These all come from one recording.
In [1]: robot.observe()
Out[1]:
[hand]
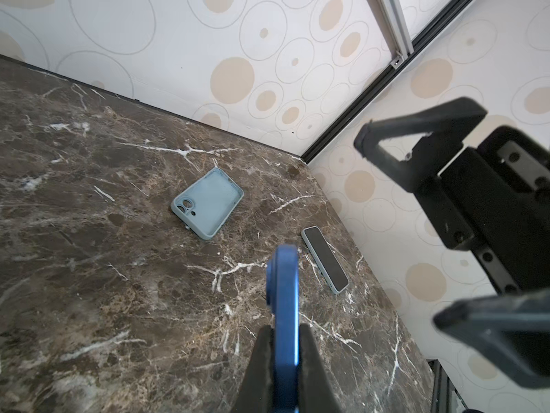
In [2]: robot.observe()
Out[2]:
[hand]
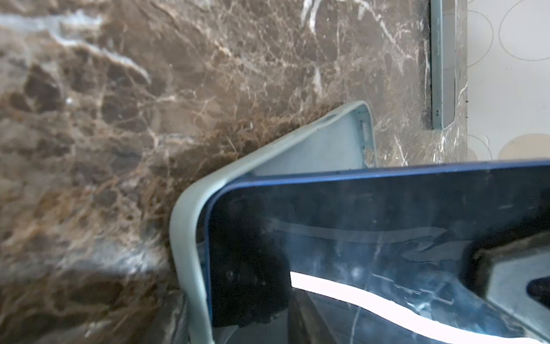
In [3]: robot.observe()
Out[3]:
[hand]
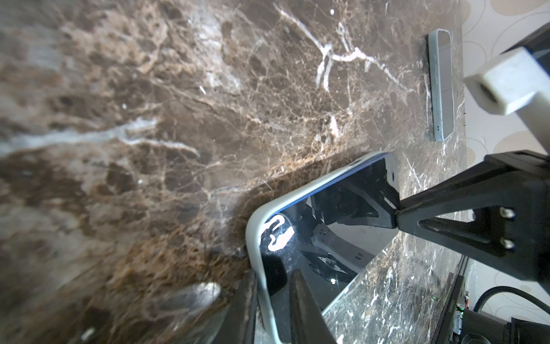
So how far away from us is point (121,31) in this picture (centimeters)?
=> roughly 6.7cm
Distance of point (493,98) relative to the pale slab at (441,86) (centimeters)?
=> roughly 20.0cm
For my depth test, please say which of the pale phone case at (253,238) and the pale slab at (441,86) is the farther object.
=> the pale slab
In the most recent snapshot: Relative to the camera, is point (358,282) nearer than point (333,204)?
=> no
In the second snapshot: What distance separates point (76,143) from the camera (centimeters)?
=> roughly 7.0cm
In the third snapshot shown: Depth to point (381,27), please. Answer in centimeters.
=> roughly 18.7cm
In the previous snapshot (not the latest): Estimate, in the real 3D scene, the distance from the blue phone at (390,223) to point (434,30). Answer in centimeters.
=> roughly 31.2cm
